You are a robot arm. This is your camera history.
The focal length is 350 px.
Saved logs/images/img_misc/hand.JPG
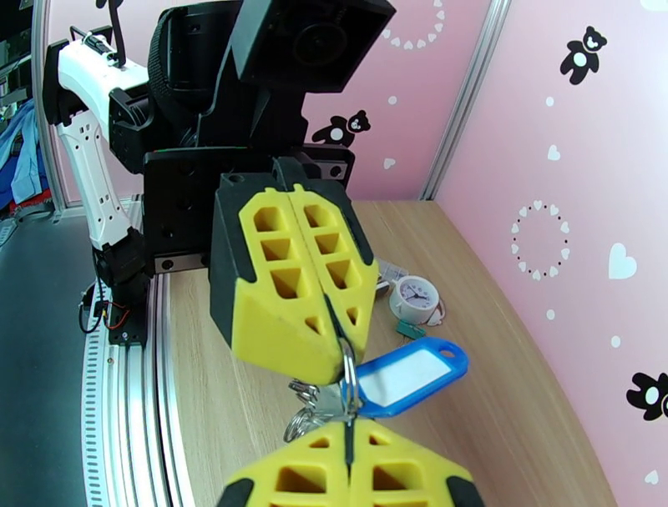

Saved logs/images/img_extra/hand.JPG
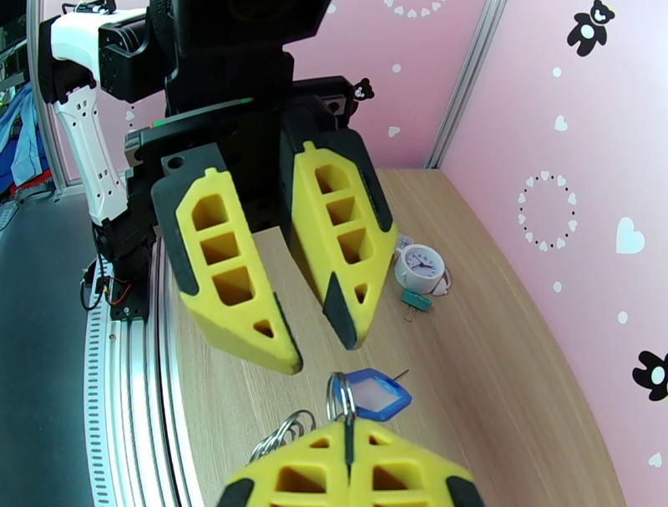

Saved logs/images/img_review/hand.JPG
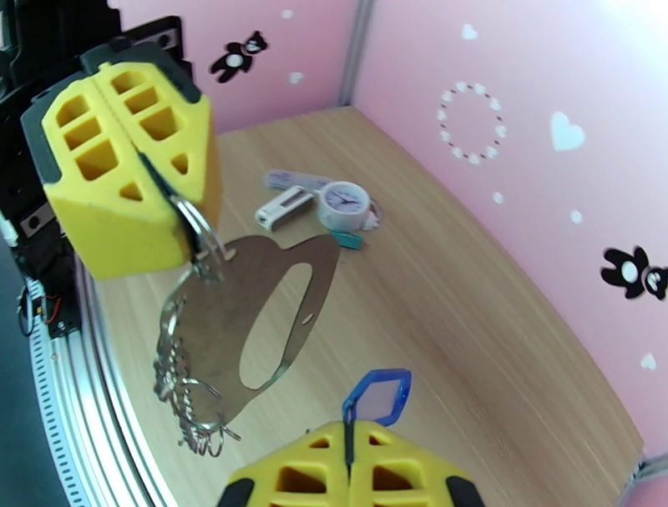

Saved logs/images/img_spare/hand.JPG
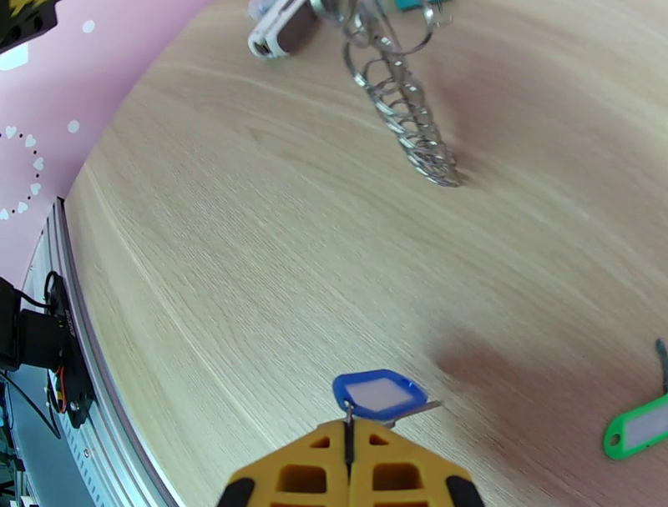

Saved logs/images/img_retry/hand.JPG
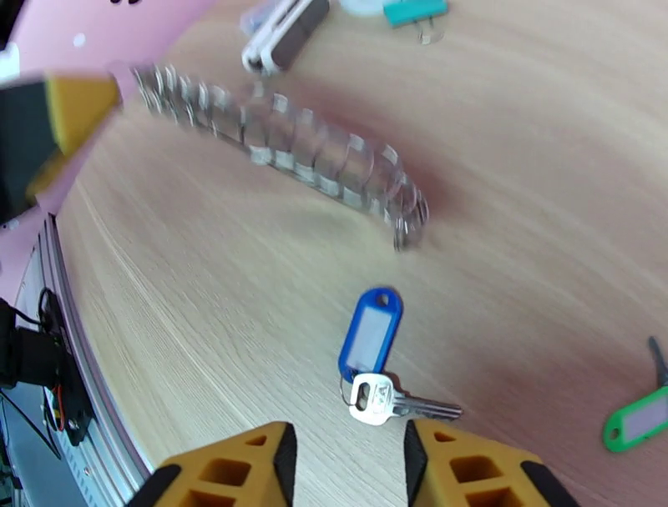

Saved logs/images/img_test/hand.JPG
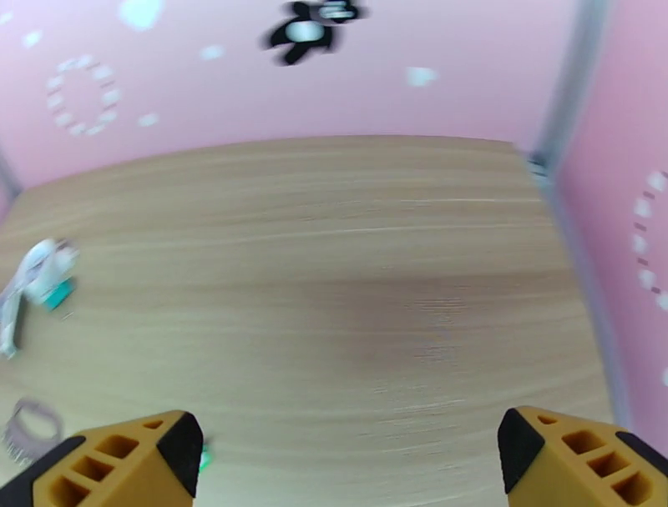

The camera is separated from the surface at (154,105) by 466 millimeters.
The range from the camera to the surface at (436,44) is 410 millimeters.
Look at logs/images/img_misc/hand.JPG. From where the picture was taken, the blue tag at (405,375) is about 102 millimeters away.
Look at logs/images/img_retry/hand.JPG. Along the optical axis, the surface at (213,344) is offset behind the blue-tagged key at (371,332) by 35 millimeters.
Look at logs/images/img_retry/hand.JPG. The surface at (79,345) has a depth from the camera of 270 millimeters.
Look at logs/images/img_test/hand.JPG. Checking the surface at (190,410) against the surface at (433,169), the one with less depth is the surface at (190,410).
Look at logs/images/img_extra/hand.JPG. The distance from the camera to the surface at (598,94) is 469 millimeters.
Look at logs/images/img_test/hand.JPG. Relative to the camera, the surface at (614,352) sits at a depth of 356 millimeters.
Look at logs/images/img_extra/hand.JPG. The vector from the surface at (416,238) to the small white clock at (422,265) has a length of 110 millimeters.
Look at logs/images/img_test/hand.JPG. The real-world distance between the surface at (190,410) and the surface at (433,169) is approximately 436 millimeters.
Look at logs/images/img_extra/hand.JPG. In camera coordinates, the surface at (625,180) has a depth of 454 millimeters.
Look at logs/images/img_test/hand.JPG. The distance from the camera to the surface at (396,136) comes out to 533 millimeters.
